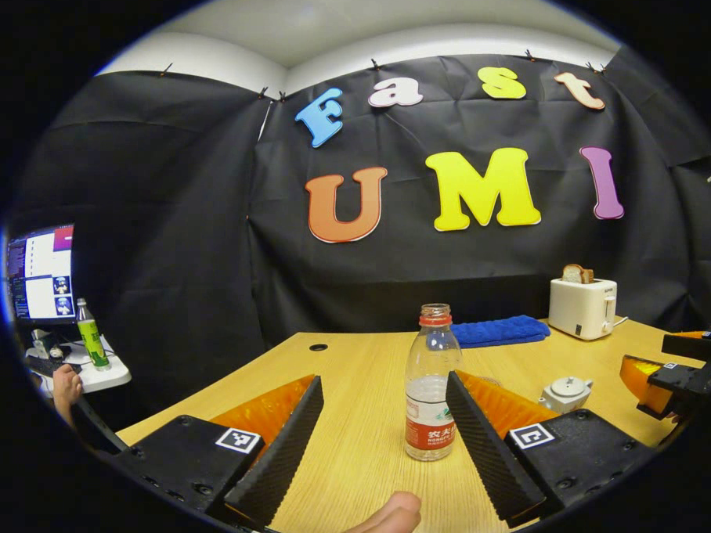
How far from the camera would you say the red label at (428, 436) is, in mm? about 180 mm
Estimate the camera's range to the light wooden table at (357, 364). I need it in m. about 0.492 m
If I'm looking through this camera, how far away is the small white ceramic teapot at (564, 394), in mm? about 174 mm
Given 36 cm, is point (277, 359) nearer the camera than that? nope
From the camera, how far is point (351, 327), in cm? about 76.9 cm
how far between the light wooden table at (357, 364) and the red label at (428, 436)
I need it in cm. about 32.3 cm
